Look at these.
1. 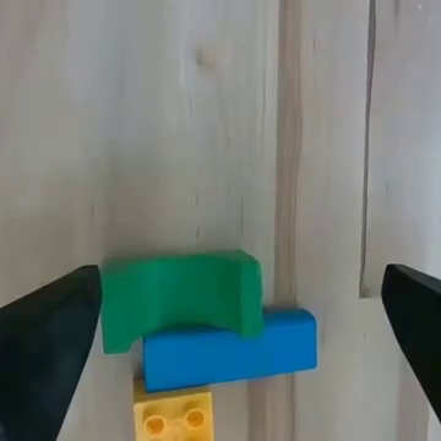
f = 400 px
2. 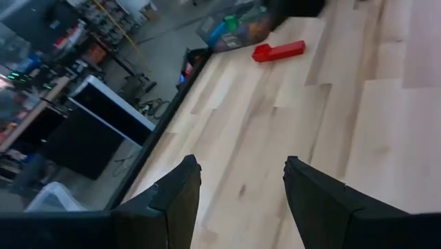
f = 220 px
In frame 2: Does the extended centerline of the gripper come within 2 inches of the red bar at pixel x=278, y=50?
no

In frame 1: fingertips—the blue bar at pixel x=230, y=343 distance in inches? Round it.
3 inches, roughly.

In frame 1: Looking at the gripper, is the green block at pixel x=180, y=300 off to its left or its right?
The green block at pixel x=180, y=300? left.

